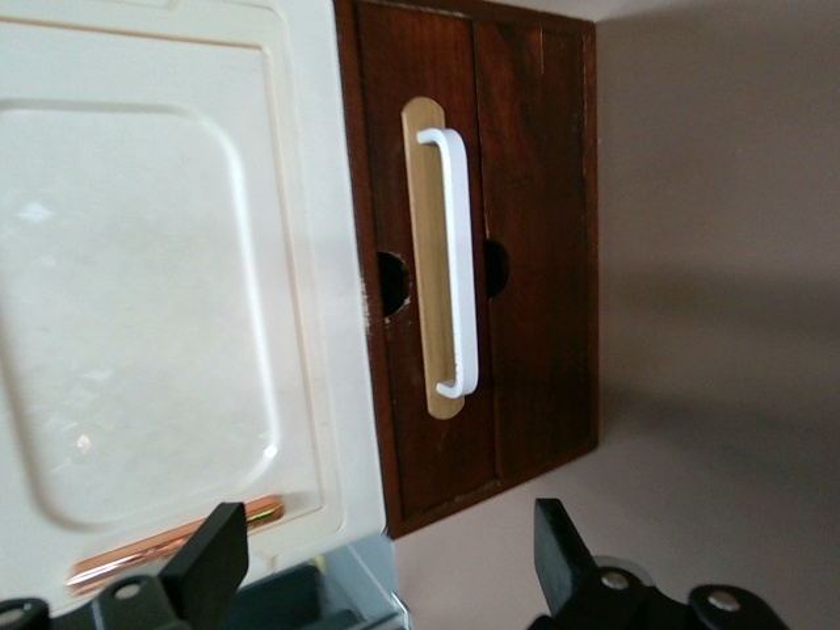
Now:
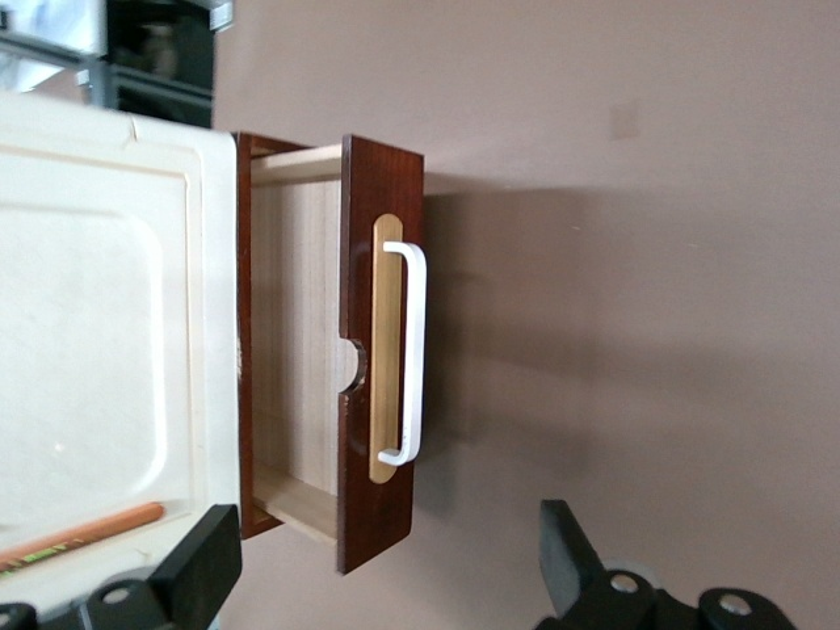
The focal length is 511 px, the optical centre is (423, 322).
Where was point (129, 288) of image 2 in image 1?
[205, 214]
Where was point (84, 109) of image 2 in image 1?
out of view
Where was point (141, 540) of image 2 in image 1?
[262, 541]
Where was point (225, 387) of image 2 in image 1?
[349, 346]
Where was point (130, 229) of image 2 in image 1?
[197, 130]
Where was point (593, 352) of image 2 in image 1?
out of view
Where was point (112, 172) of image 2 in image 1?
[161, 48]
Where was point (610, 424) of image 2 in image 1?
out of view
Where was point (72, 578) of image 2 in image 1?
hidden
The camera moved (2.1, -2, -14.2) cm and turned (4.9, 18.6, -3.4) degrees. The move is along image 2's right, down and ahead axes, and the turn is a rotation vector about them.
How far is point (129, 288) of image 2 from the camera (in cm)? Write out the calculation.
Same point in image 1: (205, 214)
Lens distortion: small
Without the rotation = (205, 214) rotated by (-4.9, -18.6, 3.4) degrees = (-18, 219)
Shift in x = -18 − 129 = -147 px
Pixels from centre = -18 − 423 = -441 px
Depth = (focal length × move right − pixels from centre × move ahead) / shift = (511 × 2.1 − (-441) × (-14.2)) / (-147) = (1073.1 − 6262.2) / (-147) = -5189.1 / (-147) = 35.3 cm
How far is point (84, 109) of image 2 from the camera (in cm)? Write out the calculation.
Same point in image 1: out of view, so can't triangulate
Estimated depth ≈ 32.5 cm
